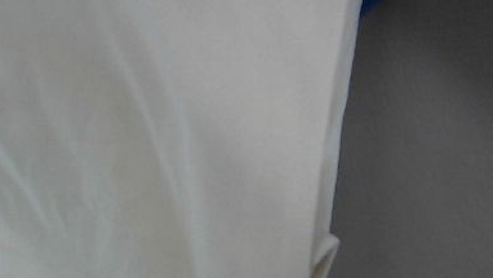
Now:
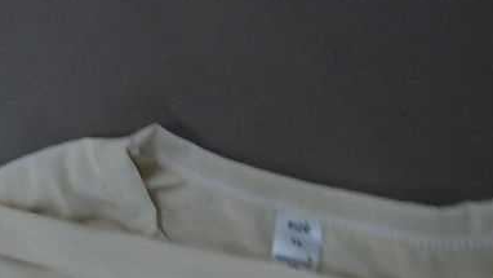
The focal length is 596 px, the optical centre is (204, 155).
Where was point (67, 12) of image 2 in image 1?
out of view
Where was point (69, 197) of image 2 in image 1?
out of view
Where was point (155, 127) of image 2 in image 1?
out of view
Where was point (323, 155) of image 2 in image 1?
out of view
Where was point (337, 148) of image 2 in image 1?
out of view
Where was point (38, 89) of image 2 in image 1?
out of view
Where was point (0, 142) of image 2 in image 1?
out of view
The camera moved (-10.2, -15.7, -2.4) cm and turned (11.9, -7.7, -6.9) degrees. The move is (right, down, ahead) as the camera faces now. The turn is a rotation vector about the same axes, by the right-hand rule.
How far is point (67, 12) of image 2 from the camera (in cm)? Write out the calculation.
Match in image 1: out of view, so can't triangulate
Estimated depth ~ 28.8 cm
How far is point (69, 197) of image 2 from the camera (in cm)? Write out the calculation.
Match in image 1: out of view, so can't triangulate
Estimated depth ~ 30.8 cm
